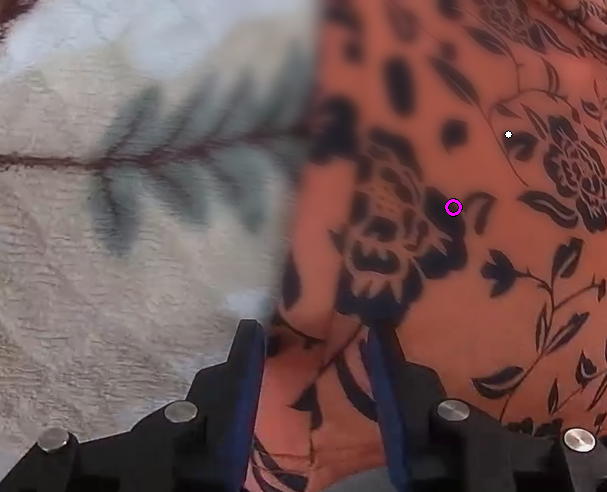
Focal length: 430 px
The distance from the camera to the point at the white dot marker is 7.2 in.
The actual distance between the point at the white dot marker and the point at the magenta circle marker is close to 2.4 in.
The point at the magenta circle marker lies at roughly 6.2 in from the camera.
